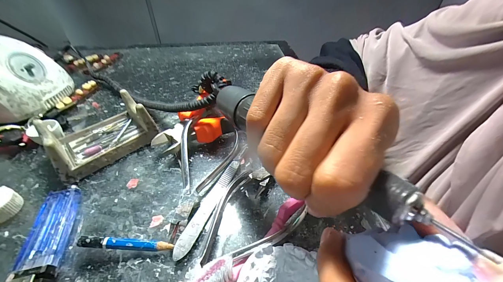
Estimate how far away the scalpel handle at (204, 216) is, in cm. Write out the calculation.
Edges: (235, 160), (173, 261)
Real size ≈ 10.4 cm
Apparent size = √((235 − 173)² + (261 − 160)²) = 119 px
Focal length ≈ 220 px
Distance from the camera = focal length × real size / apparent size = 220 × 10.4 / 119 = 19.2 cm
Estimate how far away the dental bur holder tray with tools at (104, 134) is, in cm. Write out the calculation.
Edges: (48, 157), (144, 107)
Real size ≈ 11.6 cm
Apparent size = √((144 − 48)² + (157 − 107)²) = 108 px
Distance from the camera = focal length × real size / apparent size = 220 × 11.6 / 108 = 23.6 cm
